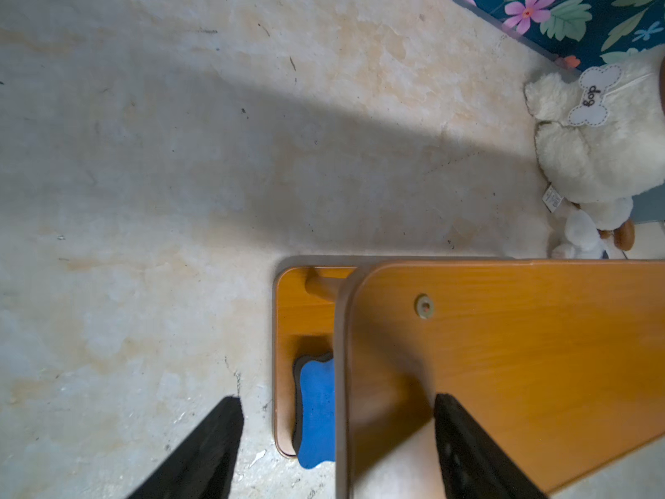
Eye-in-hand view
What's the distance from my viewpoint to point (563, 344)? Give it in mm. Point (563, 344) sits about 126 millimetres away.
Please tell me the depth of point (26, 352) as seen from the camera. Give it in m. Maybe 0.170 metres.
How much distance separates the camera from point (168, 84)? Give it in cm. About 20.7 centimetres from the camera.
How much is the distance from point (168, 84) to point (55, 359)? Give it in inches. Around 7.3 inches.
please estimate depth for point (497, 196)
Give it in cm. Estimated at 32.3 centimetres.
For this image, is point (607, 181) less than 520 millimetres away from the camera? yes
